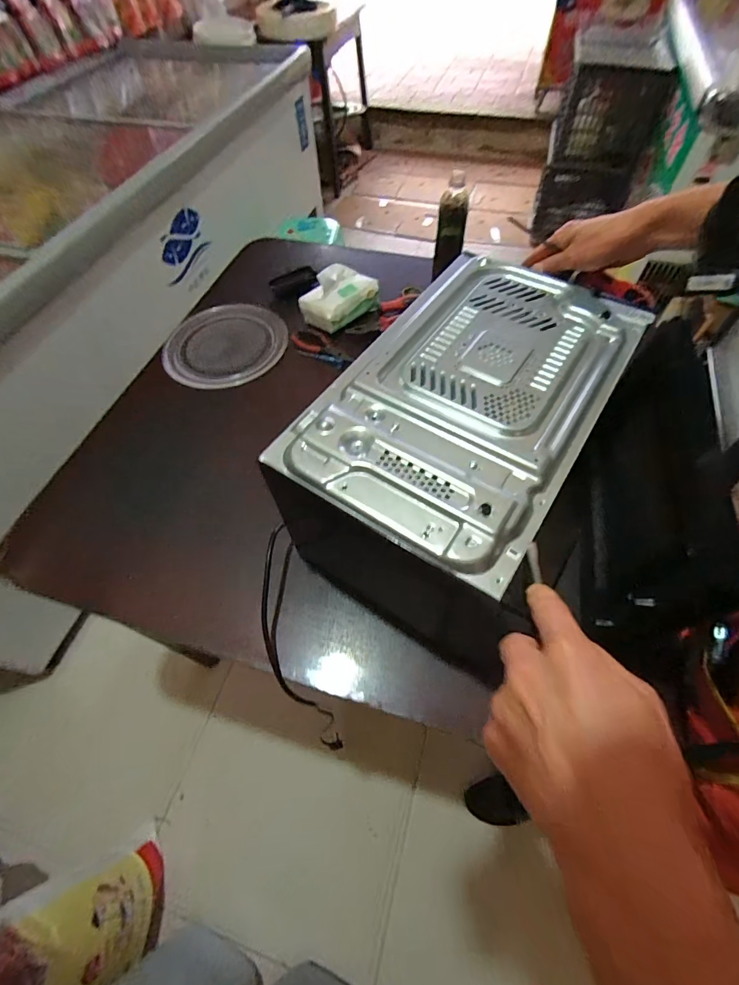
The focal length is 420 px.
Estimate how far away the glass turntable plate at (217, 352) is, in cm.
84.8
